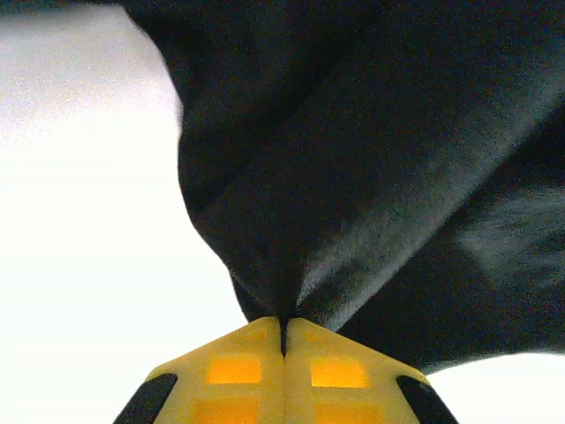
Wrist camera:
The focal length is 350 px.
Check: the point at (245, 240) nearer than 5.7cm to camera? nope
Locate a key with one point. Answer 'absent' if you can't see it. absent
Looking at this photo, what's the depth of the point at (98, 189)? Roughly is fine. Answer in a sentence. The point at (98, 189) has a depth from the camera of 14cm.
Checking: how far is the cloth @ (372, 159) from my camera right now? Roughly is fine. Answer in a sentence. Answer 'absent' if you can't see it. Measured from the camera, the cloth @ (372, 159) is 12cm away.
